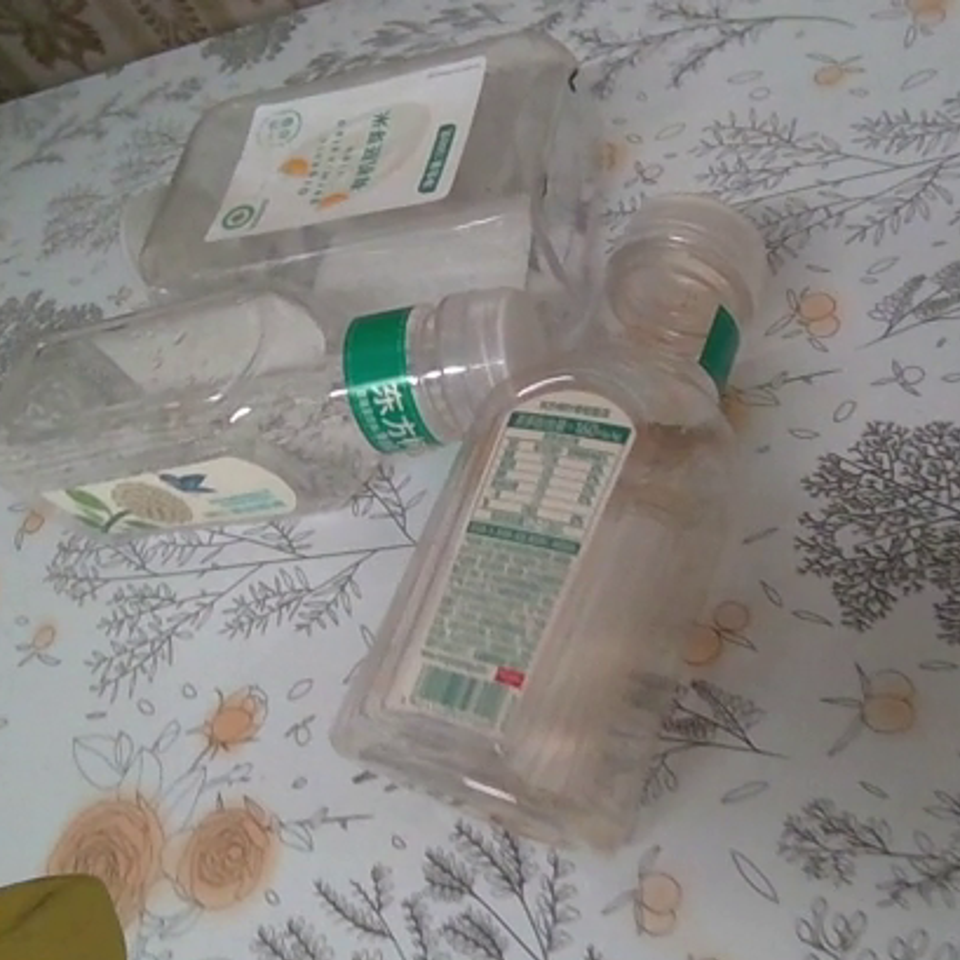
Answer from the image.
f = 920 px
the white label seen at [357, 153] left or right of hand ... left
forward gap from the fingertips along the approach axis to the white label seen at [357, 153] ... 23.9 centimetres
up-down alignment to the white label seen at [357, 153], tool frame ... up 6.7 centimetres
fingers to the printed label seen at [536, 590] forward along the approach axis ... 9.5 centimetres
